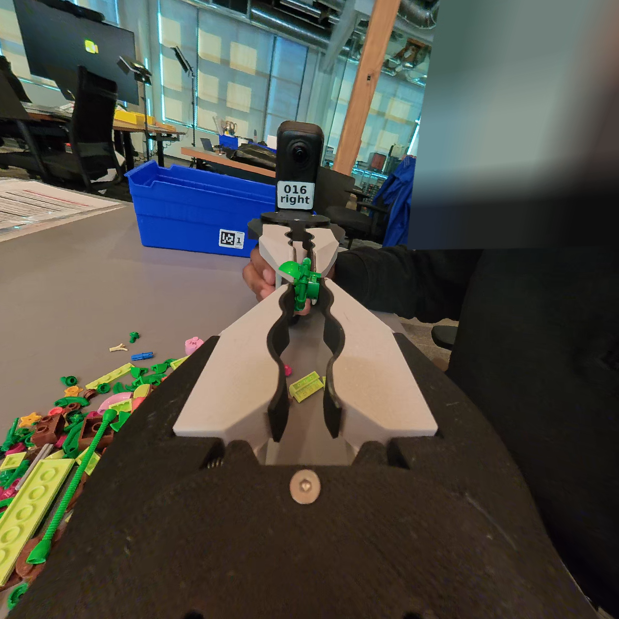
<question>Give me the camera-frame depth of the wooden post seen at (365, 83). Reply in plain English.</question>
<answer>The range from the camera to the wooden post seen at (365, 83) is 226.7 cm.</answer>
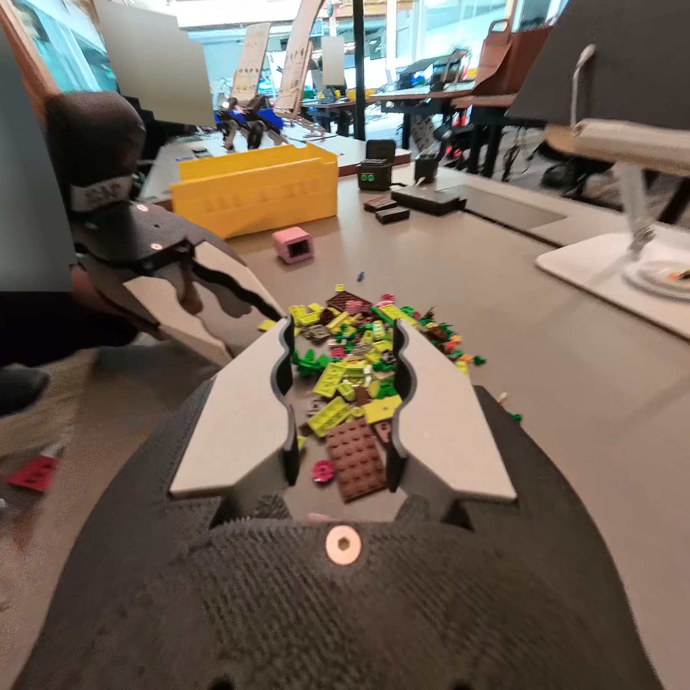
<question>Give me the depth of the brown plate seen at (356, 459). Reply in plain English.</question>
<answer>The range from the camera to the brown plate seen at (356, 459) is 19.6 cm.</answer>
